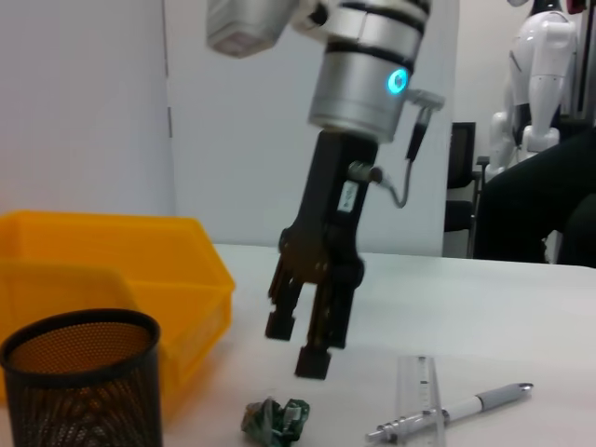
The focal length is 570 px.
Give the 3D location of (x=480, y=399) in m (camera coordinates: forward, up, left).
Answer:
(0.422, -0.128, -0.140)

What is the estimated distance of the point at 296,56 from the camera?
77.2 centimetres

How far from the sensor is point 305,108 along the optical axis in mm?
786

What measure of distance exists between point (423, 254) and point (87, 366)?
54.2cm

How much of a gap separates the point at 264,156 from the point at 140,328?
502mm

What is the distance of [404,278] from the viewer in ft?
2.29

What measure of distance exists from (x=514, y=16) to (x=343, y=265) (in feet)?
7.83

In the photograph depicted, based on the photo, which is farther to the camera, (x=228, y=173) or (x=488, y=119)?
(x=488, y=119)

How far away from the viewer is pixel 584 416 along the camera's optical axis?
41.5 centimetres

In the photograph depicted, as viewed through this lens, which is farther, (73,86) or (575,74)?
(575,74)

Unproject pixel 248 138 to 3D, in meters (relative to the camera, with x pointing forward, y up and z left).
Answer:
(0.816, 0.126, 0.062)

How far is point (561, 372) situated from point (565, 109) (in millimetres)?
1620

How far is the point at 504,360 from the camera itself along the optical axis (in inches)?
19.53

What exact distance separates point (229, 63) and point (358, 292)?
0.37 m

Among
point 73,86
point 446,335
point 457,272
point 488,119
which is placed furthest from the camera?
point 488,119

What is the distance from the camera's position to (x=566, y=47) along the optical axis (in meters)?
1.67

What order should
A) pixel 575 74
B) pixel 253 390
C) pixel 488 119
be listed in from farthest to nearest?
1. pixel 488 119
2. pixel 575 74
3. pixel 253 390

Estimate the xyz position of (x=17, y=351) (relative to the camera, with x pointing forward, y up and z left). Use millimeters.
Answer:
(316, -70, 151)

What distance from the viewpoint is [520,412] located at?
42.1 centimetres

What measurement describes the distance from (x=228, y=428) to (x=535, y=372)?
0.26m

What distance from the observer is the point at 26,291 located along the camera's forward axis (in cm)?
39.7

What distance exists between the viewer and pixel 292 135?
2.622 feet
